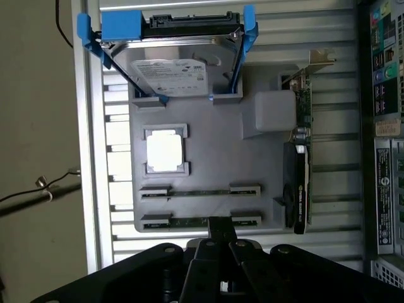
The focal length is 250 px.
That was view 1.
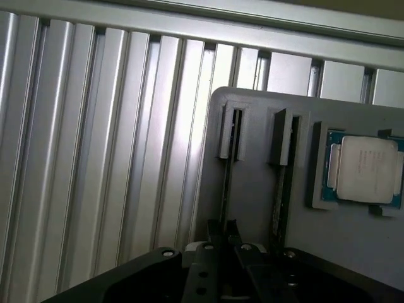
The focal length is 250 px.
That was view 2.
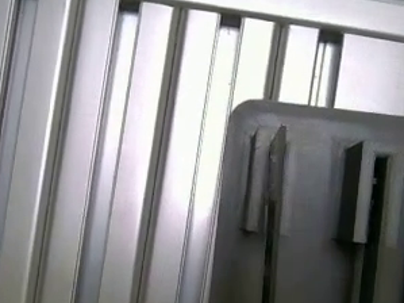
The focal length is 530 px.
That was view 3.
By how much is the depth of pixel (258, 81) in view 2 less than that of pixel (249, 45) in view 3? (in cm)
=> 3.5
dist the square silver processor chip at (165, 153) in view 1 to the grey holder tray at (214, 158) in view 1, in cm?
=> 6.1
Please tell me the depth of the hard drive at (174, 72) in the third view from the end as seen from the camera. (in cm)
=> 21.8
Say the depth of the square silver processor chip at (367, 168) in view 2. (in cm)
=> 16.0
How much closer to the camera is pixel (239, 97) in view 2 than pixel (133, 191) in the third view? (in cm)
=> 3.5
